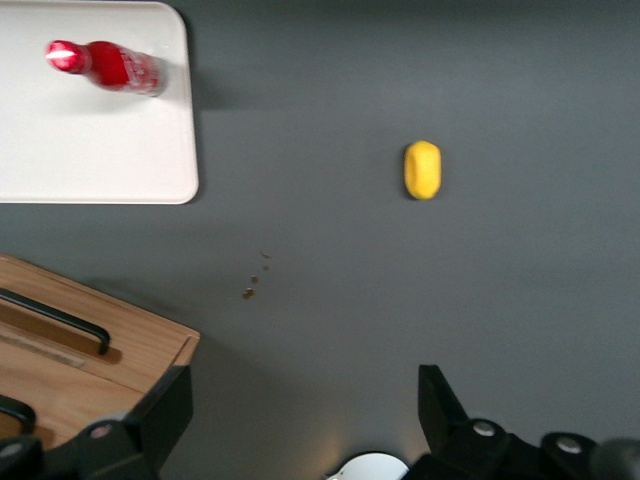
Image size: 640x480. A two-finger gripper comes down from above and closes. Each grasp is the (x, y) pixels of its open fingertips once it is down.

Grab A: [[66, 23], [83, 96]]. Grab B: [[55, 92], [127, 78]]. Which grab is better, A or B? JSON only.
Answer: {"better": "A", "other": "slips"}

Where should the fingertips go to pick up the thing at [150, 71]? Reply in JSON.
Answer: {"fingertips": [[57, 23], [106, 93]]}

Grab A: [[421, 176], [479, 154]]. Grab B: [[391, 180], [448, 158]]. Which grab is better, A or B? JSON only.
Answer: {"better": "B", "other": "finger_hits_object"}

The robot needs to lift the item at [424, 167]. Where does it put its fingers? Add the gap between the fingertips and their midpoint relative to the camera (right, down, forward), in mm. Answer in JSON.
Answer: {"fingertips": [[398, 170], [441, 168]], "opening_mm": 62, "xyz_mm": [138, -103, 556]}

